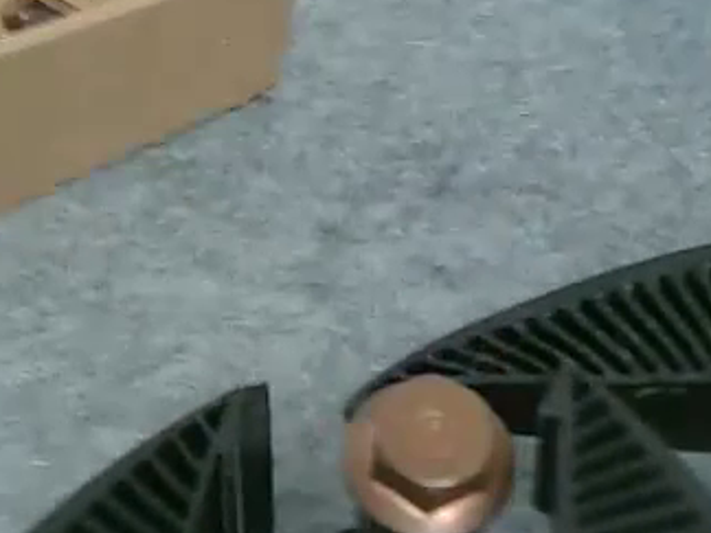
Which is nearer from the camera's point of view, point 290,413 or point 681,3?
point 290,413

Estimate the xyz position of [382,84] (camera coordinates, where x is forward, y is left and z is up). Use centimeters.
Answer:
(42.4, -1.2, 7.8)

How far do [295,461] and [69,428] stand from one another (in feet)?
0.216

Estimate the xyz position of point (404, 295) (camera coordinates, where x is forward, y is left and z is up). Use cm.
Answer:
(34.4, -1.7, -1.0)

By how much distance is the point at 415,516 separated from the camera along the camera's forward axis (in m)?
0.129

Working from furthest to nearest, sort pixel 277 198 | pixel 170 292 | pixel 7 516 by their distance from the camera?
pixel 277 198, pixel 170 292, pixel 7 516

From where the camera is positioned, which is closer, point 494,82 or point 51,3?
point 51,3

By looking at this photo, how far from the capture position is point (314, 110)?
0.403 meters

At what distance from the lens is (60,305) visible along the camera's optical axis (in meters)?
0.313

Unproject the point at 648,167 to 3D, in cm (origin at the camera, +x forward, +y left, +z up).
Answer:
(42.0, -12.3, 4.2)

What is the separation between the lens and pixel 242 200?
1.181ft

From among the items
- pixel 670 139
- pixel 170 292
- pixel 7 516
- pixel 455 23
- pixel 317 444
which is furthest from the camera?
pixel 455 23

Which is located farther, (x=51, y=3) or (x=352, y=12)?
(x=352, y=12)

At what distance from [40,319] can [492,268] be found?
0.159 metres

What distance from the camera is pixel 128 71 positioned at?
0.340 m

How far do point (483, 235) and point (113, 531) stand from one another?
0.934 ft

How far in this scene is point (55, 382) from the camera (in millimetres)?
293

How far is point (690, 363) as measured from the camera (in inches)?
5.69

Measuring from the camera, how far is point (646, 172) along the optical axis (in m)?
0.419

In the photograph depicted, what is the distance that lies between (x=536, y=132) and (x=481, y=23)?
0.263ft

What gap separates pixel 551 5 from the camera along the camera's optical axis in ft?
1.629

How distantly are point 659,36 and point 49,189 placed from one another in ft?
1.026

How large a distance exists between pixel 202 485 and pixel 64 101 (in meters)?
0.246
